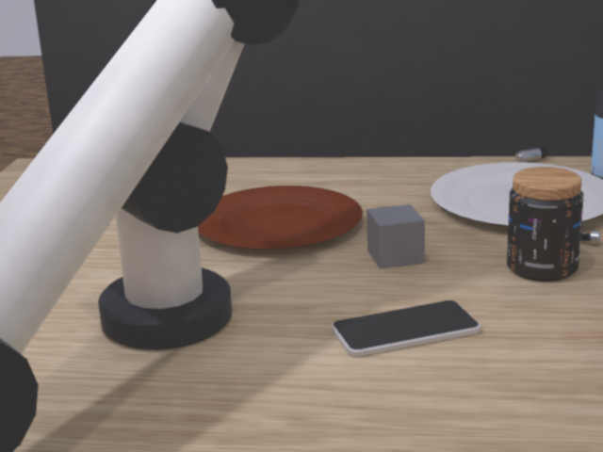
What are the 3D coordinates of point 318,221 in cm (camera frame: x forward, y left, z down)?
(131.8, -2.3, -0.6)

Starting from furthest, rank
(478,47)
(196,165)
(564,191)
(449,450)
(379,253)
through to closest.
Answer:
(478,47) → (379,253) → (564,191) → (196,165) → (449,450)

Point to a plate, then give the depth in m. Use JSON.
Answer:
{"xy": [281, 217], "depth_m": 1.339}

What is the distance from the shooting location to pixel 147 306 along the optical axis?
3.383 feet

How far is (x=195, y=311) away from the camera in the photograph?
3.348 feet

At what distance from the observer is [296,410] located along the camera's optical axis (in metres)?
0.903

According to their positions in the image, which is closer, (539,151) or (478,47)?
(539,151)

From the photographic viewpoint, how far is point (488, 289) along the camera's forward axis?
1117mm

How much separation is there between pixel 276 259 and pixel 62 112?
770 mm

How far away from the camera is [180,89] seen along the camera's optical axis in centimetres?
89.8

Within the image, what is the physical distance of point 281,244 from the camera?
1232 mm

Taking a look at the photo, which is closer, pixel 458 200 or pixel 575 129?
pixel 458 200

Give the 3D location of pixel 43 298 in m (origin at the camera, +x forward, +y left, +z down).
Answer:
(0.770, 0.203, 0.057)

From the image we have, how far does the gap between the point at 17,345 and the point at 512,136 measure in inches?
46.31

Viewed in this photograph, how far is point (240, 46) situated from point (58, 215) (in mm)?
310

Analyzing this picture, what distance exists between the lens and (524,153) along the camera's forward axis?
1.504 metres

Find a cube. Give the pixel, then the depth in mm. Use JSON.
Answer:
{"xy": [396, 235], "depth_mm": 1168}

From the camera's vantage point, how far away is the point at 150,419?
2.950 feet

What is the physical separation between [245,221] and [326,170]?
238mm
